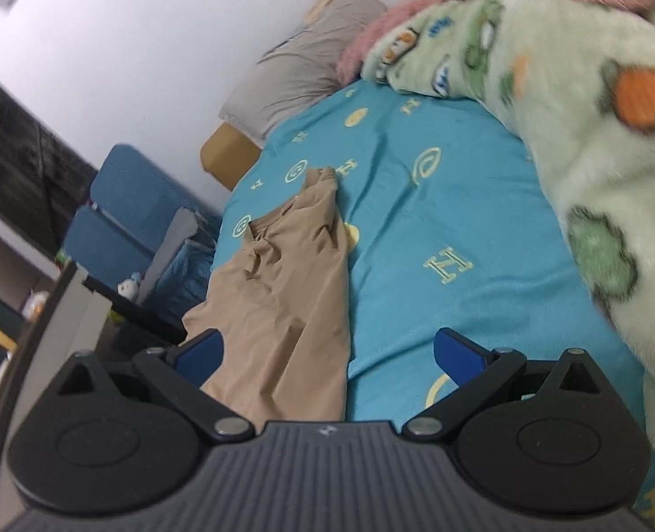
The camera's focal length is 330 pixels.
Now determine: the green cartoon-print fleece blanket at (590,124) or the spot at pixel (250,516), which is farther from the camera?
the green cartoon-print fleece blanket at (590,124)
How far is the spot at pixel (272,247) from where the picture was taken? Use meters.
0.571 meters
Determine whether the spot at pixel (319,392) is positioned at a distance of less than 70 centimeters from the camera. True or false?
true
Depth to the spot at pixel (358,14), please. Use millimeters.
856 millimeters
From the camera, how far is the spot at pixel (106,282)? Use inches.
59.6 inches
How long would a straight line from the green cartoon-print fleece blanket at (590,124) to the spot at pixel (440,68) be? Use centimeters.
40.3 centimeters
